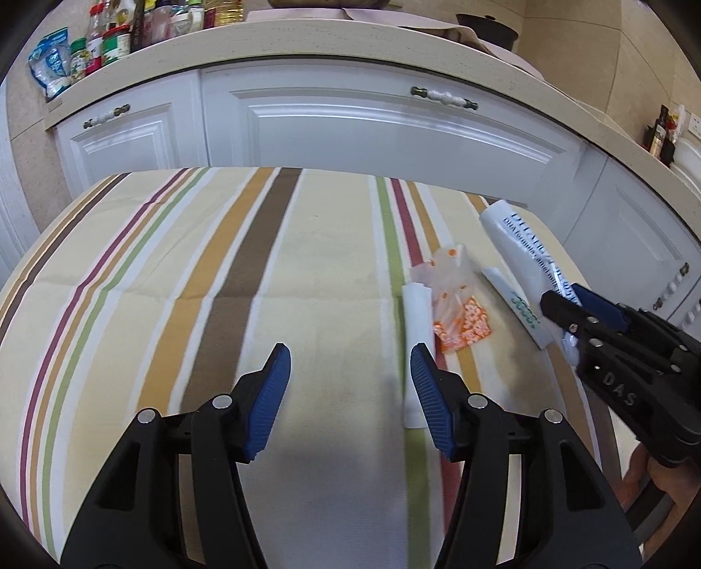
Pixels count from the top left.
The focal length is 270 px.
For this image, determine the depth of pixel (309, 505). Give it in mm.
97
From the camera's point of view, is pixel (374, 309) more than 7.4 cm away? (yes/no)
yes
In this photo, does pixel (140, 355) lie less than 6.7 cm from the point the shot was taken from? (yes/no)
no
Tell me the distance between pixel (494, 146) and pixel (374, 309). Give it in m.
0.445
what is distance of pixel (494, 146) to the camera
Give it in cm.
41.6
